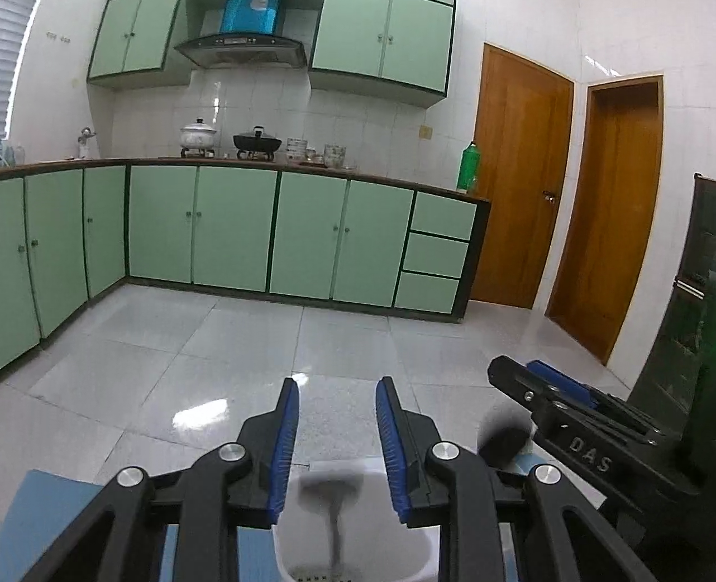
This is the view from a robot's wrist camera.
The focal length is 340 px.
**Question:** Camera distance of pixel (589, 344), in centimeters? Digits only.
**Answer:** 207.5

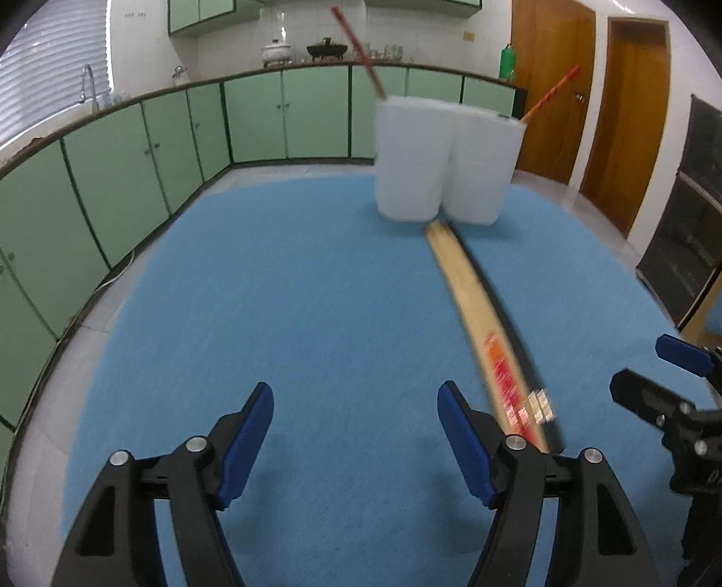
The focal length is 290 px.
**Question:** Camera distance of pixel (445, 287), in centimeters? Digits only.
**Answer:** 21.6

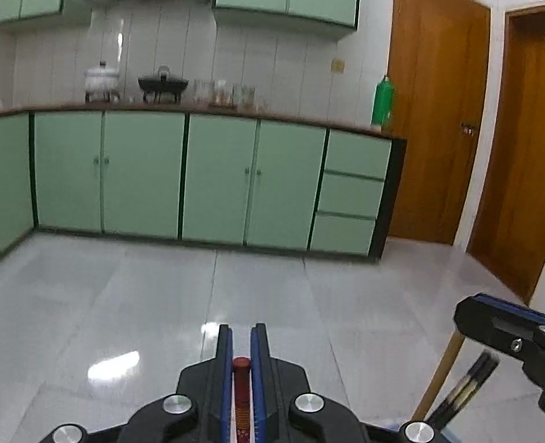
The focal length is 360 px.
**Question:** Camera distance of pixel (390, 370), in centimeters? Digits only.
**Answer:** 120.6

